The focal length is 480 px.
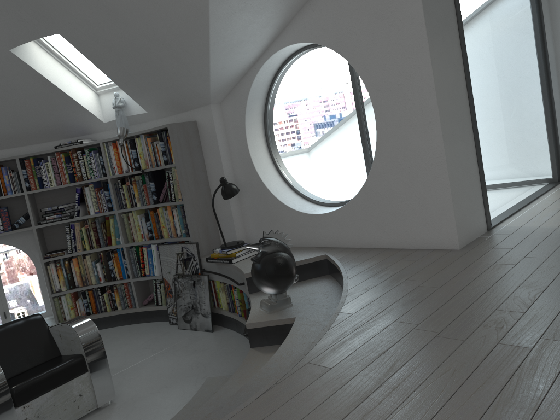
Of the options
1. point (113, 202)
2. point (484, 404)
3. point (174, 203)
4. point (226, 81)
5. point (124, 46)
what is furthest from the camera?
point (113, 202)

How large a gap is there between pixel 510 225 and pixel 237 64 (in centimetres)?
265

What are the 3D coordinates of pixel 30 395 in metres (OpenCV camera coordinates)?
(-1.63, 1.31, 3.17)

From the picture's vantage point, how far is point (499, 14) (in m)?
24.5

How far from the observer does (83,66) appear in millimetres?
17634

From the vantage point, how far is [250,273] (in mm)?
3899

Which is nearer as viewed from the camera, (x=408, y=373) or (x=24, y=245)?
(x=408, y=373)

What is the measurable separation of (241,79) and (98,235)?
7.86ft

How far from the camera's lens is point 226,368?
3.83m

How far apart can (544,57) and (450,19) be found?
89.6 inches

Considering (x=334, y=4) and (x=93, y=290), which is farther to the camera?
(x=93, y=290)

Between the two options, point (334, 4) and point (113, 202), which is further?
point (113, 202)

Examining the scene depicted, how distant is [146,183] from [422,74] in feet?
10.0

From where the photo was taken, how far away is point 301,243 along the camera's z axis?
448cm

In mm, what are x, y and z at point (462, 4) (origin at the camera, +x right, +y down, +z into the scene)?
(13480, -14061, 35722)

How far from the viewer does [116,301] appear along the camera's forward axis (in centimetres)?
543

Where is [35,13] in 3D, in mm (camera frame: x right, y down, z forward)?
(-1970, -1461, 3902)

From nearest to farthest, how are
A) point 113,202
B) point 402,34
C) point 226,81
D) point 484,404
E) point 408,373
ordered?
point 484,404
point 408,373
point 402,34
point 226,81
point 113,202

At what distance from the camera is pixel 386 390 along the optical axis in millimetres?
1790

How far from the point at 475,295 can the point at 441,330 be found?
45 centimetres

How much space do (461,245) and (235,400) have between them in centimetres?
201

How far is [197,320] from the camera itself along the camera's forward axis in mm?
4796

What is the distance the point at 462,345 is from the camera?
6.64ft
